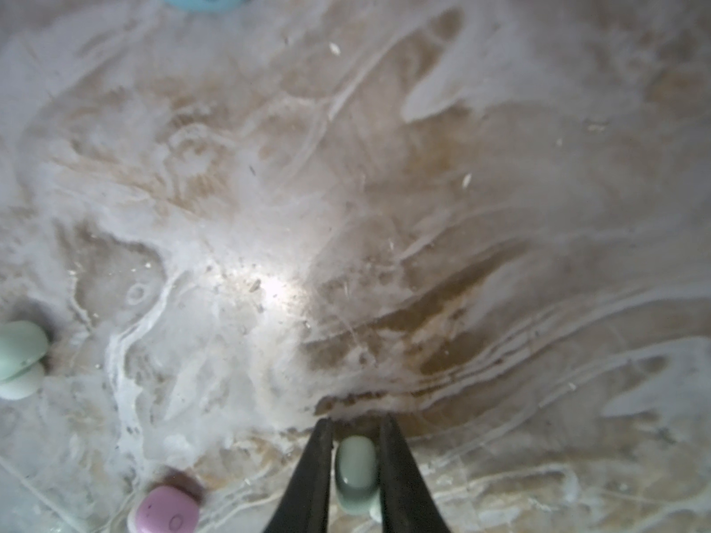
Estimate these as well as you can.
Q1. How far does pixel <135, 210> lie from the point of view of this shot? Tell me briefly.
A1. From where the picture was taken, pixel <135, 210> is about 0.083 m away.

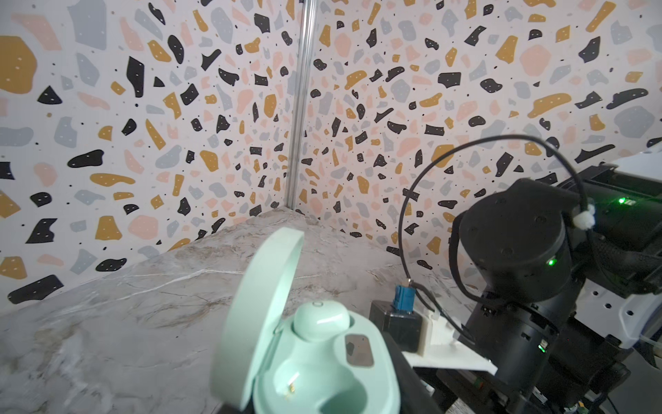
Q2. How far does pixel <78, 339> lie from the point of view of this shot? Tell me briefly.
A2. From where the picture was taken, pixel <78, 339> is about 0.337 m away.

